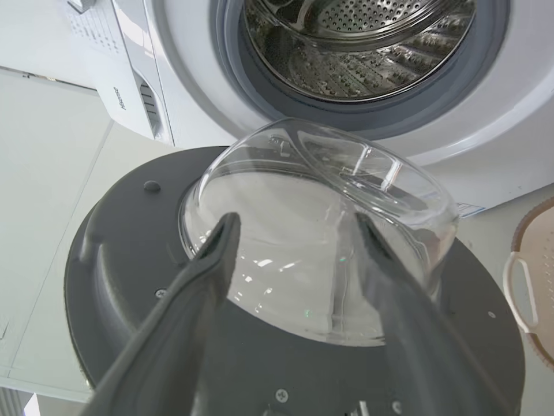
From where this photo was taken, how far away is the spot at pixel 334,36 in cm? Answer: 71 cm.
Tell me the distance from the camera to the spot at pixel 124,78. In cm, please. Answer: 46 cm.
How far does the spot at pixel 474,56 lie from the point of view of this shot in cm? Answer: 33 cm.
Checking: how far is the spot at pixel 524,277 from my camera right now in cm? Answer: 41 cm.
